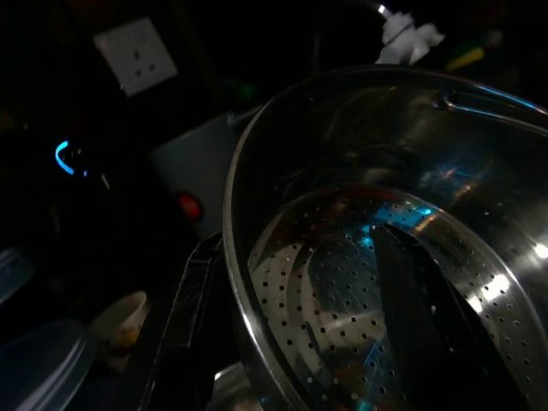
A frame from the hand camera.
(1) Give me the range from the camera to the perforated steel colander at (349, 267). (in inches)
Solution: The range from the camera to the perforated steel colander at (349, 267) is 5.8 in.
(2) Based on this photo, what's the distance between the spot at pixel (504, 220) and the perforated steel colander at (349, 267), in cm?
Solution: The distance from the spot at pixel (504, 220) to the perforated steel colander at (349, 267) is 7.5 cm.
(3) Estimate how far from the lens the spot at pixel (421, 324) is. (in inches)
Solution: Measured from the camera, the spot at pixel (421, 324) is 2.8 in away.
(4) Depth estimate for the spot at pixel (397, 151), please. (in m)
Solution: The spot at pixel (397, 151) has a depth from the camera of 0.162 m.
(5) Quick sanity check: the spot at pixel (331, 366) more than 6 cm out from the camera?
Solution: Yes
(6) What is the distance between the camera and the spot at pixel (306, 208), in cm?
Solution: The spot at pixel (306, 208) has a depth from the camera of 15.9 cm.
